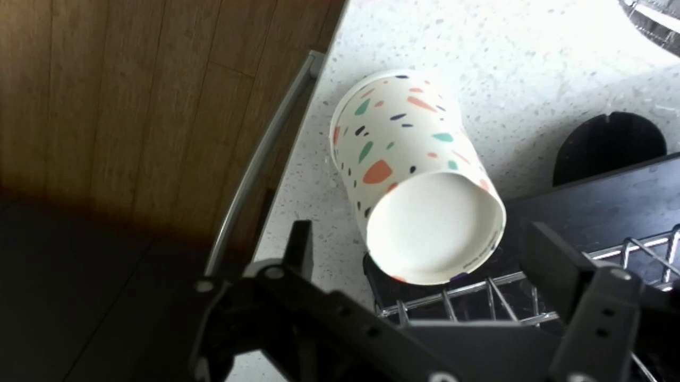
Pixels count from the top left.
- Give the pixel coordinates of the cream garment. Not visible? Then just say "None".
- None
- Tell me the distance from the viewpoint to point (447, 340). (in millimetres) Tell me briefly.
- Seen from the camera, point (447, 340) lies at a depth of 89 millimeters.
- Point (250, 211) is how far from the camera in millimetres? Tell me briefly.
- Relative to the camera, point (250, 211) sits at a depth of 1323 millimeters.
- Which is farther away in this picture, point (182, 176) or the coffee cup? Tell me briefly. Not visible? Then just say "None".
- Measured from the camera, the farther of point (182, 176) and the coffee cup is point (182, 176).
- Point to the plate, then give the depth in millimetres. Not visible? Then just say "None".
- None
